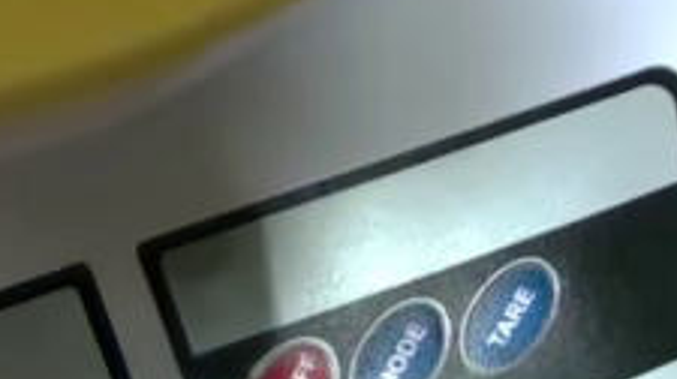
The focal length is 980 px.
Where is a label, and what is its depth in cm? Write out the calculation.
Location: (519, 302)
Opposite edges: (476, 371), (541, 263)
Apparent span = sqrt((541 - 476)^2 + (371 - 263)^2) = 126 px
Real span: about 1.6 cm
Distance = focal length * real span / apparent span = 980 * 1.6 / 126 = 12.4 cm
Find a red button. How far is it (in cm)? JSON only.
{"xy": [296, 374], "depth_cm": 11.5}
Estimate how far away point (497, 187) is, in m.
0.116
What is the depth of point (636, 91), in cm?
11.7
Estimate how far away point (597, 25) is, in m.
0.115
